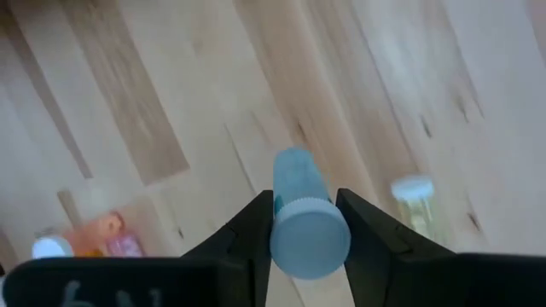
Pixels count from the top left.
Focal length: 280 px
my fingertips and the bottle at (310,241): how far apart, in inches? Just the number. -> 1.2
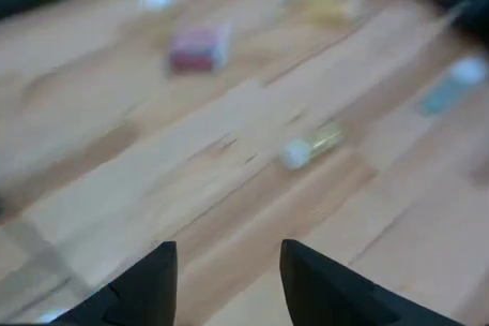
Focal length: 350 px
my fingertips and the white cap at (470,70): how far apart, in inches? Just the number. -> 16.2
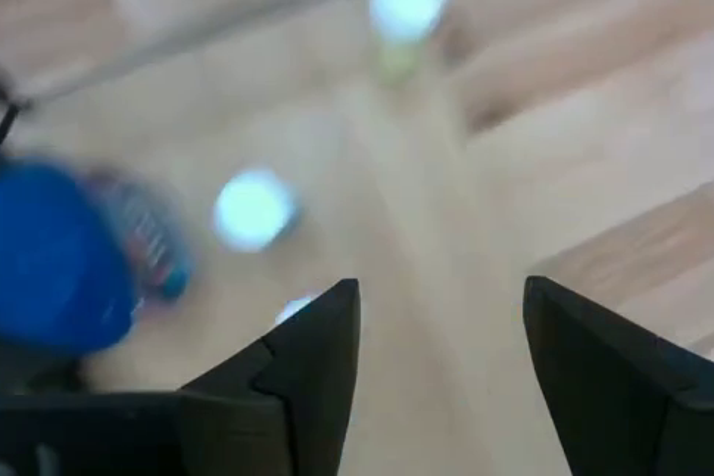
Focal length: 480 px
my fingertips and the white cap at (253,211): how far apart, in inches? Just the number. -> 3.9
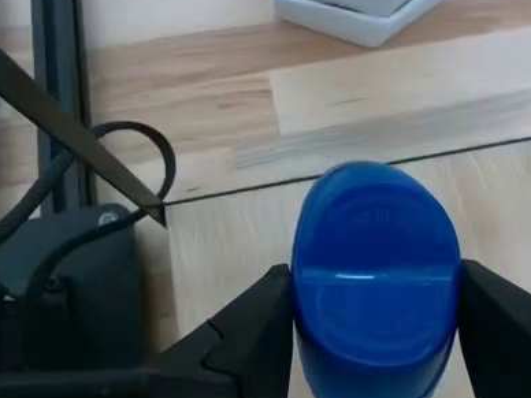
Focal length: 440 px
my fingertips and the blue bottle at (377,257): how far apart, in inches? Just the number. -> 0.5
